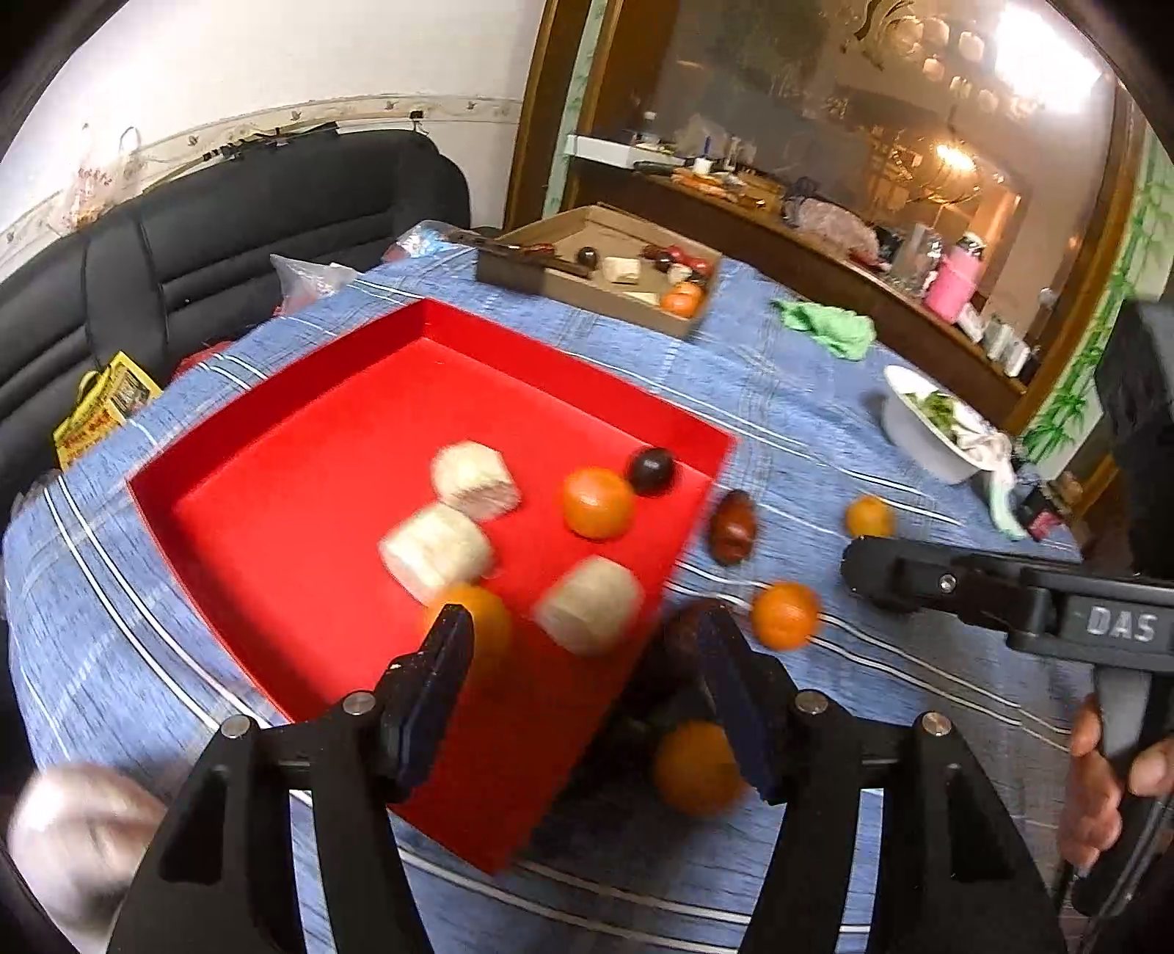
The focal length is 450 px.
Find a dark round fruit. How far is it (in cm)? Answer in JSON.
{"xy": [651, 470], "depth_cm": 23.1}
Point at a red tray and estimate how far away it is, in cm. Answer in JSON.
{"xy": [294, 441], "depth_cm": 21.5}
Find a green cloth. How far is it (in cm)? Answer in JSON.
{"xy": [826, 327], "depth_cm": 49.3}
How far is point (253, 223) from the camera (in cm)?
66.5
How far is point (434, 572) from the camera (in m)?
0.155
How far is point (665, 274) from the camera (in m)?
0.507
